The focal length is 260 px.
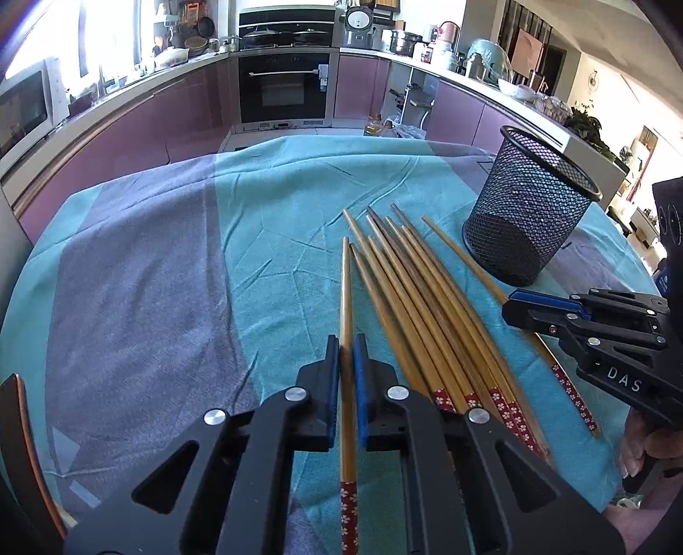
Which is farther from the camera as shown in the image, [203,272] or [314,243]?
[314,243]

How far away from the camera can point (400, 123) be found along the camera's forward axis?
1.523 metres

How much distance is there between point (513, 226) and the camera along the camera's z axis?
158 mm

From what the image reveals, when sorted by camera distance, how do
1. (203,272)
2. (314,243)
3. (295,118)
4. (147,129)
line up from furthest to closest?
(295,118) → (147,129) → (314,243) → (203,272)

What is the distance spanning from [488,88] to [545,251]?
3.084 ft

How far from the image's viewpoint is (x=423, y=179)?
0.232 meters

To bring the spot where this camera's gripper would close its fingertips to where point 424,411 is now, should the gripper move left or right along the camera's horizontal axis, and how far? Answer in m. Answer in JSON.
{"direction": "right", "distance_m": 0.024}

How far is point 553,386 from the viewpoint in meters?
0.117

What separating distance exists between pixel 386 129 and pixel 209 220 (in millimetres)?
1656

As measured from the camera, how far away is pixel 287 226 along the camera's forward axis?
7.12 inches

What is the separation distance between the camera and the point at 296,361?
127 mm

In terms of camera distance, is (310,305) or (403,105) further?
(403,105)

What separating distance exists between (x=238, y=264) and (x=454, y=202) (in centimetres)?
18.9

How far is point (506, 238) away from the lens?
16.5 cm

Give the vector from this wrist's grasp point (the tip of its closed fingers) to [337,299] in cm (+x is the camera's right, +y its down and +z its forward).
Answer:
(-0.3, -2.1, 2.3)

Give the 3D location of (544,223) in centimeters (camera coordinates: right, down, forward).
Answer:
(13.8, -3.5, 13.9)

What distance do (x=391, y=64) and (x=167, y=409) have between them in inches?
84.52

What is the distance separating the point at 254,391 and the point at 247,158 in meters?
0.211

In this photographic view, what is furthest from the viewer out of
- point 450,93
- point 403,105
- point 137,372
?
point 403,105

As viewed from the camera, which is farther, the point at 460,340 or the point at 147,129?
the point at 147,129

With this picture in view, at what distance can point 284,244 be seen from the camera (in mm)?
171

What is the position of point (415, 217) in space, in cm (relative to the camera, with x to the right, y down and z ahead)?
(5.9, -4.7, 20.6)

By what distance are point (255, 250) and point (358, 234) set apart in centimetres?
7.3

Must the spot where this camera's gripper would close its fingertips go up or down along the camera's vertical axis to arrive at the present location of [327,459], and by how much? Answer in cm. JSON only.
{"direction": "down", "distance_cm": 5.2}

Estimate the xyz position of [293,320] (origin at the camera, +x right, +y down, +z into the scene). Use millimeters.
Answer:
(-27, 25, 141)

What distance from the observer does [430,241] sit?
0.636ft

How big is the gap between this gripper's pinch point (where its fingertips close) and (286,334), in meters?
0.031
